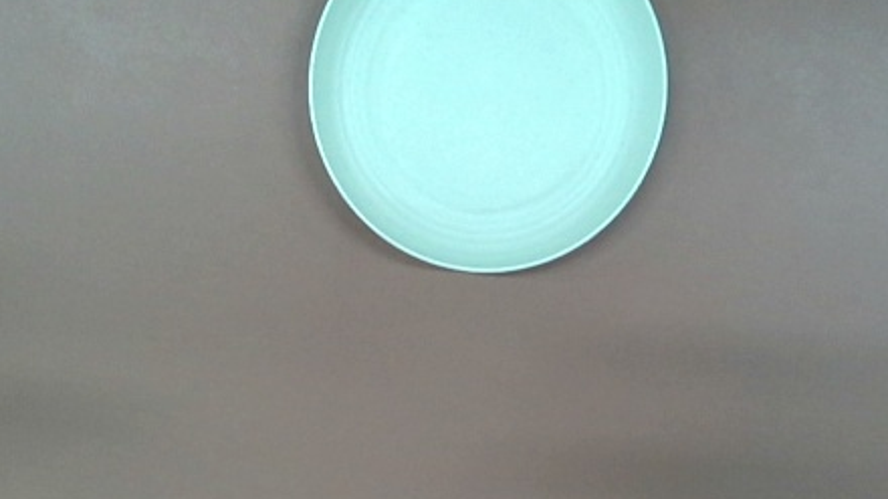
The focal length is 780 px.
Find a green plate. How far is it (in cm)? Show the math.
Location: (489, 61)
Edges: (309, 84), (667, 84)
Span in the image = 667 - 309 = 358 px
Real span ≈ 22.4 cm
Distance from the camera = focal length · real span / span in the image = 780 · 22.4 / 358 = 48.8 cm
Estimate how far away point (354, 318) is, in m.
0.548
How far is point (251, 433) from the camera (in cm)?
56.9
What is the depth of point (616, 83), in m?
0.500
